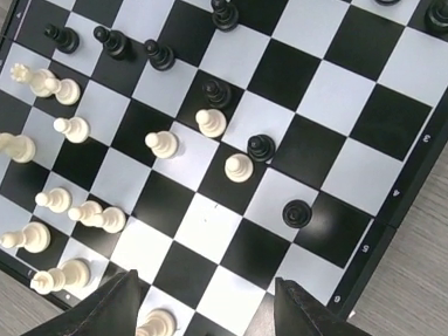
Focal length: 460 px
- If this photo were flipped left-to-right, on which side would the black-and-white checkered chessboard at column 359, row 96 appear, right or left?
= left
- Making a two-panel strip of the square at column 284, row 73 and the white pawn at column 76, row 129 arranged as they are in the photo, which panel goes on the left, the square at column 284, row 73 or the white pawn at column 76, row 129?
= the white pawn
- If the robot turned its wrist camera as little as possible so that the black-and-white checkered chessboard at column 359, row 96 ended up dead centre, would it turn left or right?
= right
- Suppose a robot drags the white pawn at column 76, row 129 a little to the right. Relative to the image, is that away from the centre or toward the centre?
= toward the centre
